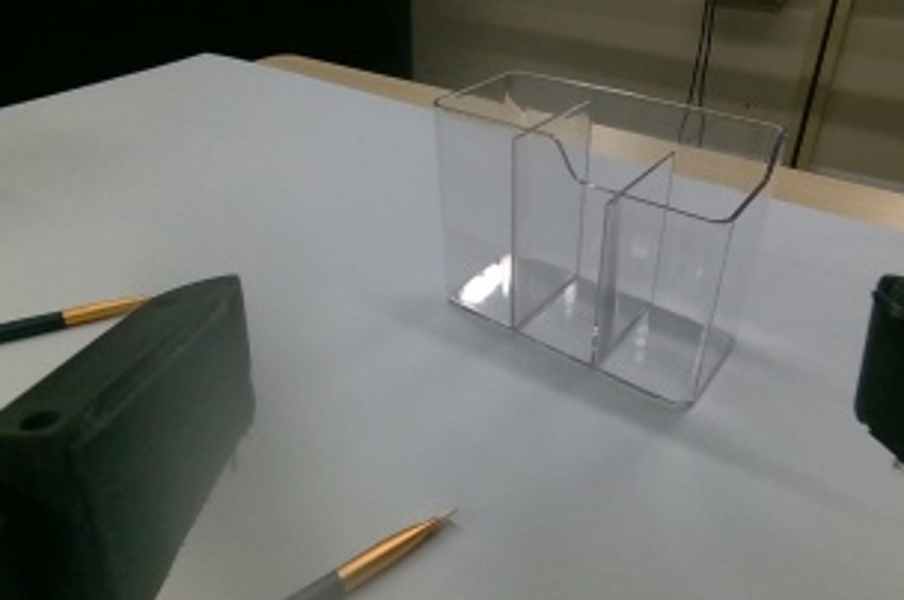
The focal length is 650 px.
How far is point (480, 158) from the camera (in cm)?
26.1
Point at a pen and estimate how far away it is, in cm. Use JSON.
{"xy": [31, 325], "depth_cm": 29.8}
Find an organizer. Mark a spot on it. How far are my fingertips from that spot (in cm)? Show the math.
Where the fingertips would meet: pixel (543, 293), depth ≈ 11.2 cm
Organizer: pixel (602, 221), depth ≈ 23.4 cm
Forward = object depth - fingertip depth = 23.4 - 11.2 = 12.2 cm
Right of the fingertips ≈ 3.1 cm
Down from the fingertips ≈ -1.9 cm
Total distance = sqrt(forward^2 + right^2 + down^2) = sqrt(12.2^2 + 3.1^2 + (-1.9)^2) = 12.7 cm
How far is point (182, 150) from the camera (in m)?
0.487
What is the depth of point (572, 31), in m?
1.638
